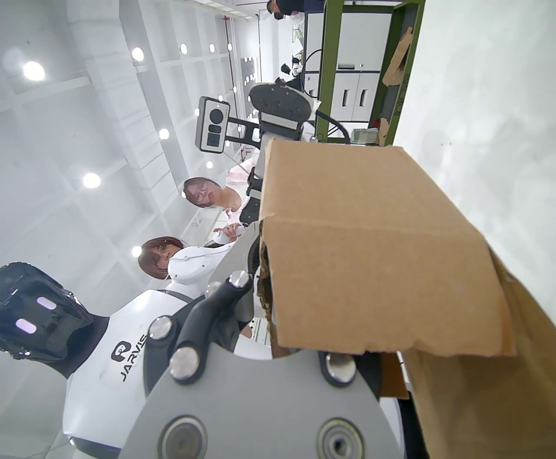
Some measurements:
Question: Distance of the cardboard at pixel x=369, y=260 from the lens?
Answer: Roughly 6.4 centimetres.

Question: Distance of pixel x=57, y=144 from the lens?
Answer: Roughly 295.0 centimetres.

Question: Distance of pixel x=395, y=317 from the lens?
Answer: Roughly 5.7 centimetres.

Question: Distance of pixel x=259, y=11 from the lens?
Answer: Roughly 549.9 centimetres.

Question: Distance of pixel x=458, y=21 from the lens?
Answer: Roughly 26.5 centimetres.

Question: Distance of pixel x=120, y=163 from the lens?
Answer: Roughly 386.8 centimetres.

